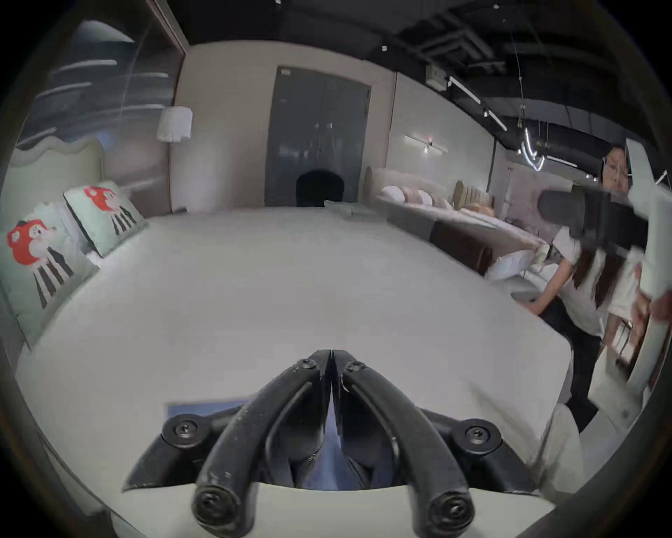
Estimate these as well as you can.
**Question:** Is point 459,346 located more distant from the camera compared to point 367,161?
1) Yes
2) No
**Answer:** 2

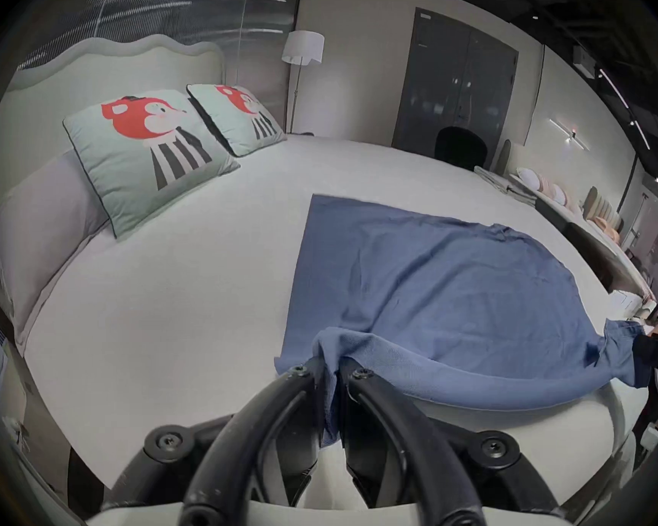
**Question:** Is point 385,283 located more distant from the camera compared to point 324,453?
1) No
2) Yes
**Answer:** 2

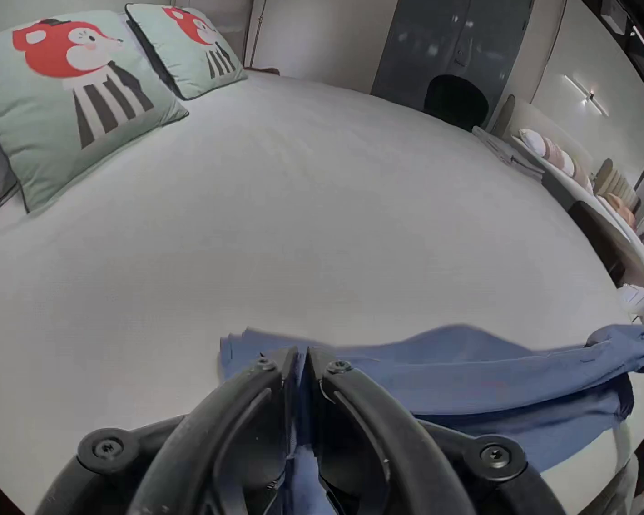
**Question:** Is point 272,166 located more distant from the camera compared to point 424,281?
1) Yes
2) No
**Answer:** 1

